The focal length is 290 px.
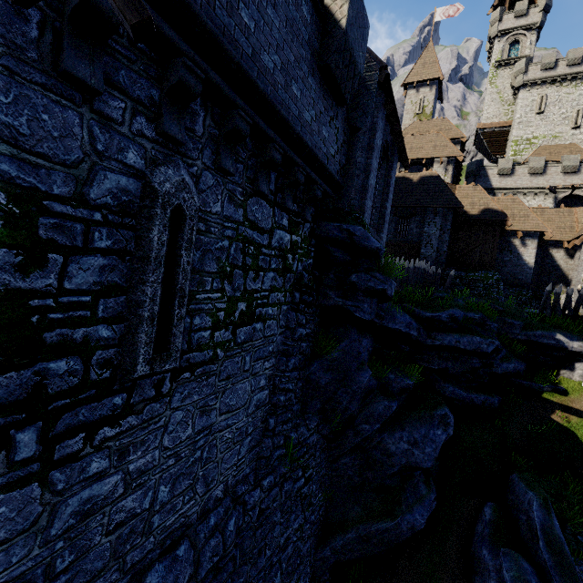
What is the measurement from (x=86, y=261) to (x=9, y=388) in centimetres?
129

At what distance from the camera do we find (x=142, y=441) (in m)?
3.90

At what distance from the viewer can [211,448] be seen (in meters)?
5.24

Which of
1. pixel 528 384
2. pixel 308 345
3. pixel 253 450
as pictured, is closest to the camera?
pixel 253 450

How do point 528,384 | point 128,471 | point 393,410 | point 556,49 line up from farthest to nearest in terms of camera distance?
point 556,49 > point 528,384 > point 393,410 > point 128,471

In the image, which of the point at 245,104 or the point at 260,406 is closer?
the point at 245,104

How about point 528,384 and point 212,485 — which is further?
point 528,384

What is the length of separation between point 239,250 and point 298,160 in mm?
2290

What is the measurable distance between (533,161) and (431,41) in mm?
17946

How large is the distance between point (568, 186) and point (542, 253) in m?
14.3

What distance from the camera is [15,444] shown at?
268cm

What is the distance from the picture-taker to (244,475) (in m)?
6.40

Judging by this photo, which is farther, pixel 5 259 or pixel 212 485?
pixel 212 485

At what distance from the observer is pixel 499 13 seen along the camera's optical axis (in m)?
42.0

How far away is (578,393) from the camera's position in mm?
14195

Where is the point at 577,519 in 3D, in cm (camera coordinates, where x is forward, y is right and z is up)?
(1030, 1009, -806)

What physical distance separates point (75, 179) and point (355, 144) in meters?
7.20

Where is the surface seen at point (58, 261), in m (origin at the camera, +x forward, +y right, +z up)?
(2.77, -2.21, 0.28)

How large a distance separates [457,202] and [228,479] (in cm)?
2040

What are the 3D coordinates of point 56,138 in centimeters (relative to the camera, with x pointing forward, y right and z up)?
(262, -212, 137)

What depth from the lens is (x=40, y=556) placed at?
2996mm

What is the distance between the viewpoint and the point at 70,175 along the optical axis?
2.76 metres

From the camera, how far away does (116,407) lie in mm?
3502
